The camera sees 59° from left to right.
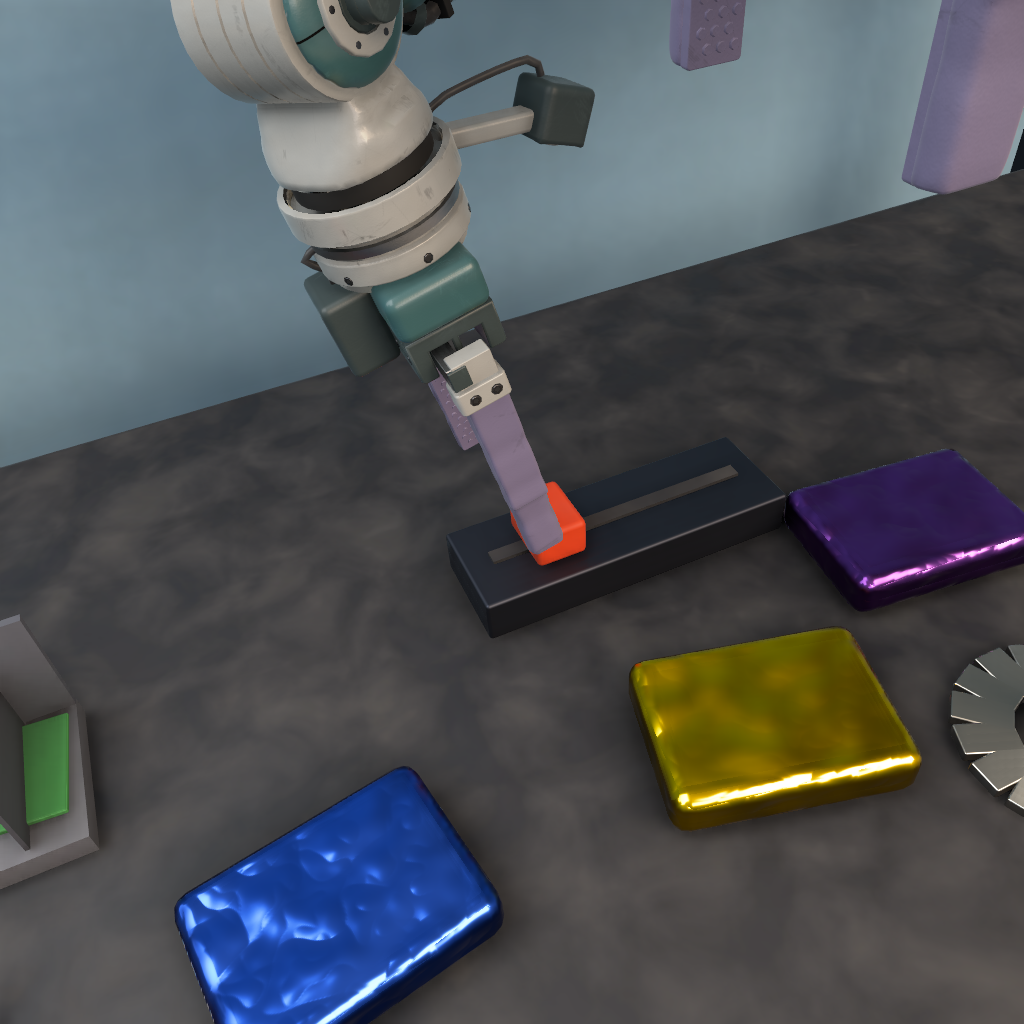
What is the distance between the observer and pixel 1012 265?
708 mm

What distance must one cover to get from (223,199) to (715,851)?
789mm

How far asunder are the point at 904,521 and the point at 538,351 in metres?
0.291

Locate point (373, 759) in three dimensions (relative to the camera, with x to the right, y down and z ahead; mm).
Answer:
(-65, 115, 425)

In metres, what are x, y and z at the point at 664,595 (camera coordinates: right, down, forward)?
(0.081, 0.045, 0.486)

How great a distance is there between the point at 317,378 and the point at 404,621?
0.247 metres

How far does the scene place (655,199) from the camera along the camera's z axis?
1117 mm

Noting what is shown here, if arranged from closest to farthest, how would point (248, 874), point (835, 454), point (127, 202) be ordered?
point (248, 874) < point (835, 454) < point (127, 202)

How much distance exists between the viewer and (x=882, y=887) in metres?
0.366

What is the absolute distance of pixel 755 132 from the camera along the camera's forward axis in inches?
43.96

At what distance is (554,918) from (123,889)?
7.22 inches

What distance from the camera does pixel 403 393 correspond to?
63.7cm

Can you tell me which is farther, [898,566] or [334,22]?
[898,566]

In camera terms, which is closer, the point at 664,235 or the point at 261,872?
the point at 261,872

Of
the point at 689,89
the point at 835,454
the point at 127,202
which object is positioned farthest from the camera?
the point at 689,89

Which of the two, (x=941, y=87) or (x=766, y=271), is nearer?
(x=941, y=87)

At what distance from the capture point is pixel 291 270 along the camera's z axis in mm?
983

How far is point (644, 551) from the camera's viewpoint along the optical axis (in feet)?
1.572

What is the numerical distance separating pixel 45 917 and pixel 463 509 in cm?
29.0

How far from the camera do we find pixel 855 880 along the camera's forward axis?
369 millimetres

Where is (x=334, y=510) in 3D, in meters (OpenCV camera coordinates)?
(-0.108, -0.001, 0.553)

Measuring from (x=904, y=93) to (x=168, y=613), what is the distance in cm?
113.4

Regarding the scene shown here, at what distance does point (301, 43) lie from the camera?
273 millimetres
